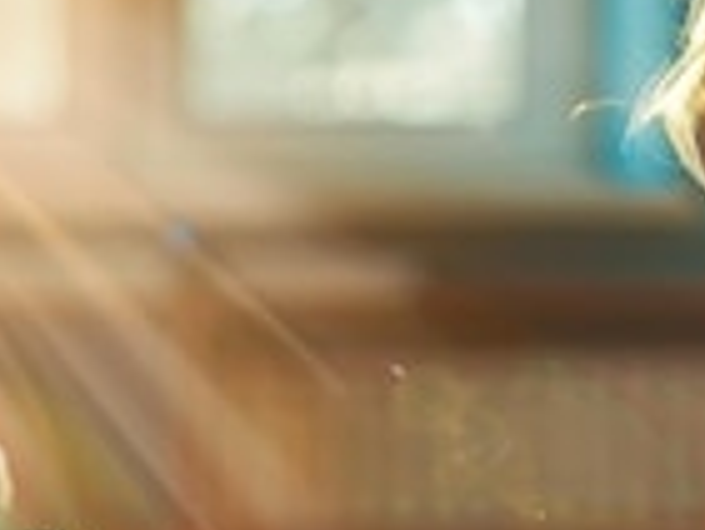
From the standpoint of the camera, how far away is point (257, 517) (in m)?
4.54

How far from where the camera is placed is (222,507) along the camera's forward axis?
4546mm

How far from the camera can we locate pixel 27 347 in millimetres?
4726

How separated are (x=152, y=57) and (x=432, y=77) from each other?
13.6 inches

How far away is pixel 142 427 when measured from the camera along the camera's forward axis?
15.1 feet

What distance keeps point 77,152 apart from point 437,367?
65cm

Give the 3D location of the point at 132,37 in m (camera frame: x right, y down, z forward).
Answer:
(-0.27, -0.28, 4.95)

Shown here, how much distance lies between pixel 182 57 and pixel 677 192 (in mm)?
659

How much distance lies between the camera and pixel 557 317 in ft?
15.1

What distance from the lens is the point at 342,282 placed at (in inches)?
184

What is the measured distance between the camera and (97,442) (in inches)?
183

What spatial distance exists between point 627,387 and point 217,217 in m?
0.59

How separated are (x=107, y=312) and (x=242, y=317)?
163mm

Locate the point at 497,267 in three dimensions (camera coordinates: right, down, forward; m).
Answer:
(0.17, 0.00, 4.80)

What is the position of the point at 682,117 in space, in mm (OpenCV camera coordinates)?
(133, -59, 1608)

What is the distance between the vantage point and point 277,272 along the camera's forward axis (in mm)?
4732

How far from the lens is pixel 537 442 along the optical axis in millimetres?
4518

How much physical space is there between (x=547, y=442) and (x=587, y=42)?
0.59 metres
